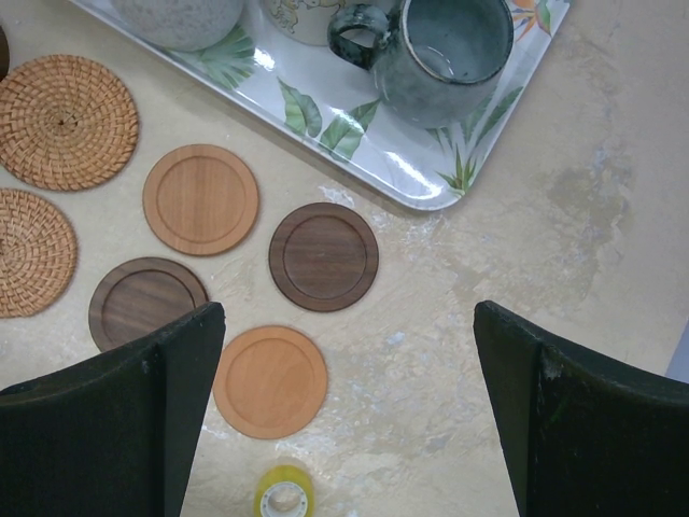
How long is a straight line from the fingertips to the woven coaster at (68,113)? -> The woven coaster at (68,113) is 0.312 m away.
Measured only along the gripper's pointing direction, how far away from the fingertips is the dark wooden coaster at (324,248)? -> Roughly 0.148 m ahead of the tips.
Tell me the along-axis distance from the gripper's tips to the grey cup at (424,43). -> Around 0.285 m to go.
